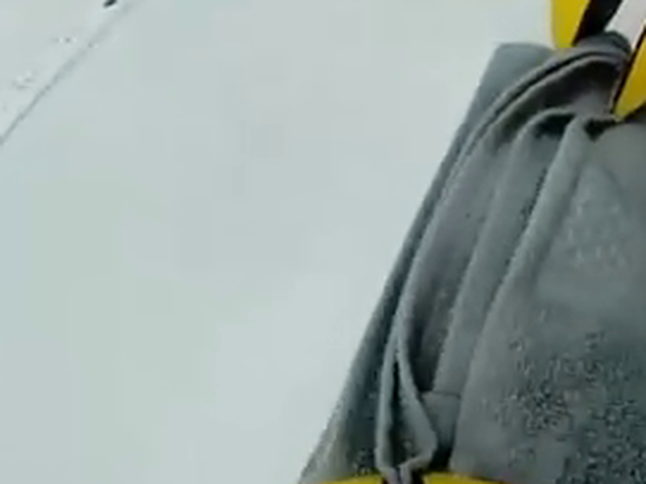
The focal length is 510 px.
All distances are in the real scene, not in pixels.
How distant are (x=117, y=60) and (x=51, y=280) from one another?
0.438 ft

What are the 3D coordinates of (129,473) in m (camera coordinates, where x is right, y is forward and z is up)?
(-0.068, 0.148, -0.075)

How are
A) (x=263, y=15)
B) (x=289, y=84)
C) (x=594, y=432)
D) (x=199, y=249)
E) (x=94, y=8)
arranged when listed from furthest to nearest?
(x=94, y=8), (x=263, y=15), (x=289, y=84), (x=199, y=249), (x=594, y=432)

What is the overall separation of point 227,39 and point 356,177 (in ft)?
0.39

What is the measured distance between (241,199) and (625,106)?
14.3 centimetres

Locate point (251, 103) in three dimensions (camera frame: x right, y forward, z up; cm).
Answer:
(-3.3, 21.7, 6.0)

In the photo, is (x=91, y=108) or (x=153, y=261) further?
(x=91, y=108)

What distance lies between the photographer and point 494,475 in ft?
0.35

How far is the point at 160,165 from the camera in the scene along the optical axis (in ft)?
0.69

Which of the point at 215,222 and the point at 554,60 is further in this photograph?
the point at 215,222

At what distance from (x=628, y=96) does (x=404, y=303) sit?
103mm

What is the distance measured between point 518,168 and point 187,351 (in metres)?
0.12

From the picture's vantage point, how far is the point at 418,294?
0.14 meters

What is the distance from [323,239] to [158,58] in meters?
0.15

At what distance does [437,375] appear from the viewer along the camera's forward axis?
126mm

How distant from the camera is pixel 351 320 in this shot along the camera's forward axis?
15.9 cm

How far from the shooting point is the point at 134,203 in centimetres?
20.2

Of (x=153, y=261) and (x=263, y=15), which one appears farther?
(x=263, y=15)

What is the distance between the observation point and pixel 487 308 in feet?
0.43

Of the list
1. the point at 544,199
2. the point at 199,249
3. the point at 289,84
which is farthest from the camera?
the point at 289,84

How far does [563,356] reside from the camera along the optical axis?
0.12 metres

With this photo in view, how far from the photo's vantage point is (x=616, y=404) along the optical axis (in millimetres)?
105

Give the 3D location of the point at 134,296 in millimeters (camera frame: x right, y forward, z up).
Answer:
(-71, 180, -20)
